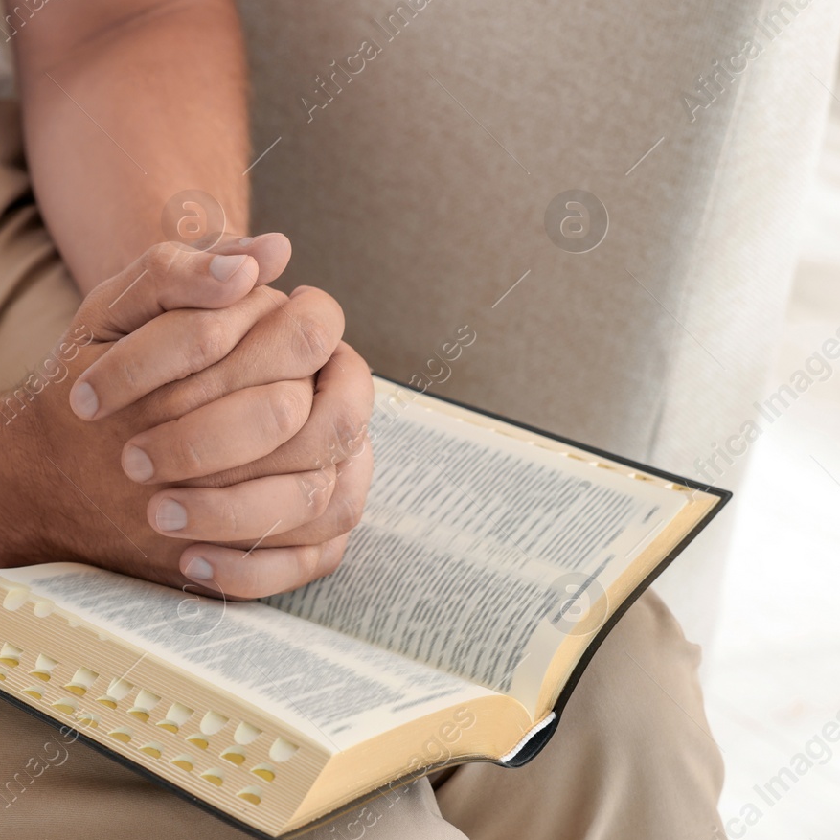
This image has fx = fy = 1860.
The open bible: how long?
26.0 centimeters.
